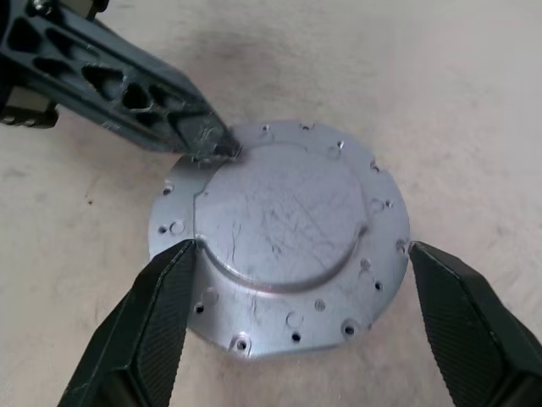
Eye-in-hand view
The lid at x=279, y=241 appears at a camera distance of 101 millimetres.
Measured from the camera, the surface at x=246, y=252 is 100 millimetres away.
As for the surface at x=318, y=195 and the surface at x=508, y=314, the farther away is the surface at x=318, y=195.
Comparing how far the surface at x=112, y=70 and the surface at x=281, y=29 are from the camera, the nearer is the surface at x=112, y=70.
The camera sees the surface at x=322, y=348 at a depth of 91 millimetres.
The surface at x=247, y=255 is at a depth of 99 millimetres.
